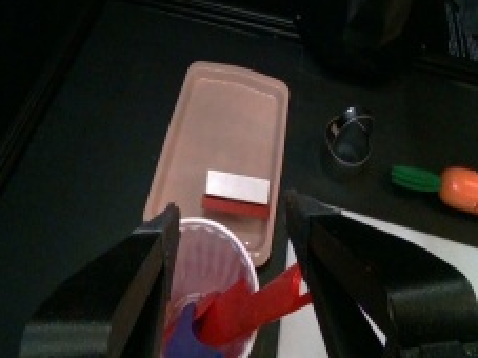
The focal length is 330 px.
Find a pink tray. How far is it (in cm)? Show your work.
Pixel: (230, 118)
Endpoints: (164, 142), (279, 175)
Size in pixels = √((279 − 164)² + (175 − 142)²) = 120 px
Real size ≈ 14.7 cm
Distance = focal length × real size / size in pixels = 330 × 14.7 / 120 = 40.4 cm
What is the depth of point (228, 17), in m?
0.528
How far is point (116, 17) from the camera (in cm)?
52.5
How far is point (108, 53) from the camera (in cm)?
49.2
